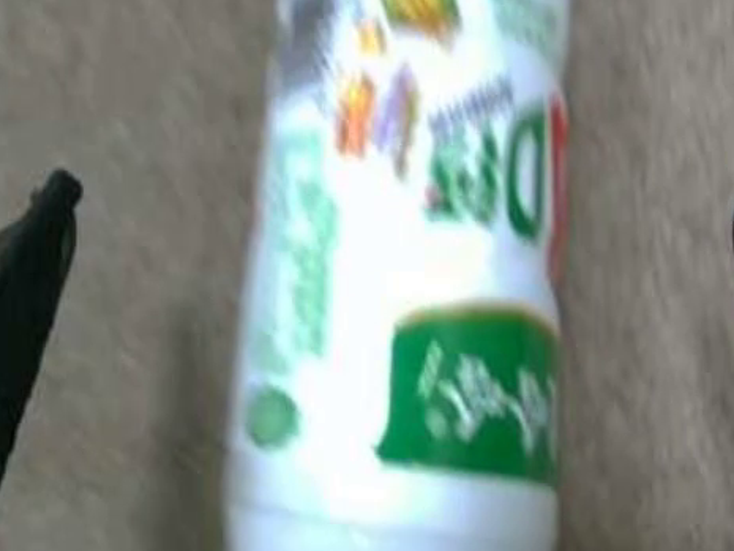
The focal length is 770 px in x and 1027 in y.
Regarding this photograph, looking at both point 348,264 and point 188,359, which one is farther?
point 188,359

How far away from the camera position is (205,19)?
7.26 inches

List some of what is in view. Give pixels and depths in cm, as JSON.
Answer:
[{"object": "bottle", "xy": [404, 187], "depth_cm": 11.5}]

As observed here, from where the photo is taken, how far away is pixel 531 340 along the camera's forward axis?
0.387 feet

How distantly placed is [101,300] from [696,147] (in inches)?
5.36

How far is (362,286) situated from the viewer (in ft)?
0.372

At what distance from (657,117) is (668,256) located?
0.94 inches

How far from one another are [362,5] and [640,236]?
0.082 meters

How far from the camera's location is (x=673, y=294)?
167mm

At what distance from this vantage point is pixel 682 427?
163 mm

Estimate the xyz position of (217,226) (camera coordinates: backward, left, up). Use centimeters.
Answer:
(-17.7, 3.4, 0.9)

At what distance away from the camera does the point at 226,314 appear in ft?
0.571

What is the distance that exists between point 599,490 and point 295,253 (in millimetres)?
82

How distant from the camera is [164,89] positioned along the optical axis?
18.2 cm

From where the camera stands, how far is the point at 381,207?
11.5 cm

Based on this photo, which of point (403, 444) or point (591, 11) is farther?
point (591, 11)

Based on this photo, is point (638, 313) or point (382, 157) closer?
point (382, 157)

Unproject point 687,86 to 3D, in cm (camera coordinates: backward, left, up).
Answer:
(-17.4, -7.2, 3.2)
